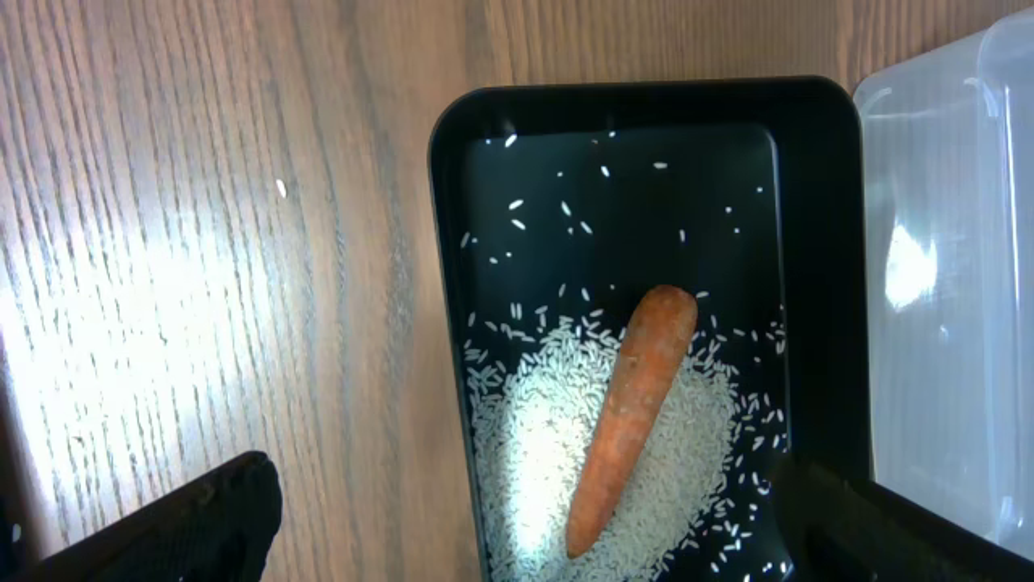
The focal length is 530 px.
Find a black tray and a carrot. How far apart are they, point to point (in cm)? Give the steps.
Black tray: at (755, 139), depth: about 25.6 cm
Carrot: at (663, 324), depth: about 22.2 cm
Gap across the image: about 10.4 cm
Depth gap = 25.6 - 22.2 = 3.4 cm
Straight-line distance = sqrt(gap across the image^2 + depth gap^2) = sqrt(10.4^2 + 3.4^2) = 10.9 cm
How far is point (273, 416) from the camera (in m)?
0.217
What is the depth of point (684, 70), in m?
0.251
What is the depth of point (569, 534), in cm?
24.1
